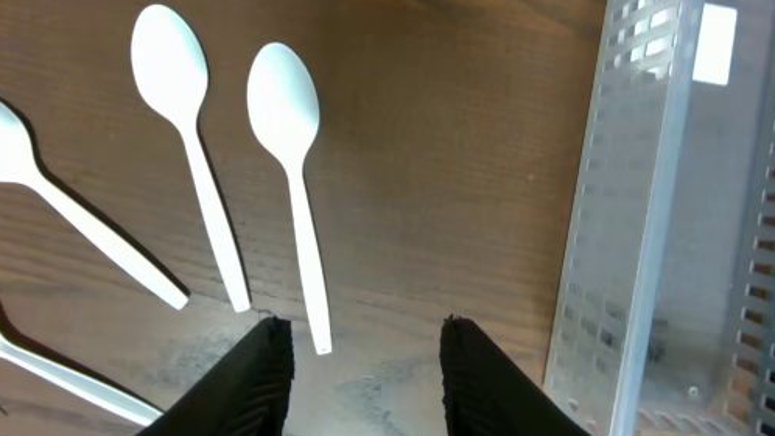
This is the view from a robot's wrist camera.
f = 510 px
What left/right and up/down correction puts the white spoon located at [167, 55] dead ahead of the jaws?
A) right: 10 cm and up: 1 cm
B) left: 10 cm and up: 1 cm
B
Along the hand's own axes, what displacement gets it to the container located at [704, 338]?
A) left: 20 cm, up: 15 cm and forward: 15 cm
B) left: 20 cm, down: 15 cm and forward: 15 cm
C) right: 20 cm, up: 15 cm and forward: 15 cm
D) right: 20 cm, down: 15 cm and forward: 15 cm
D
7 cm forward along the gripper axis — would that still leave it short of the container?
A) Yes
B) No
A
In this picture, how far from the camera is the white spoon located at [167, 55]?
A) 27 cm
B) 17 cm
A
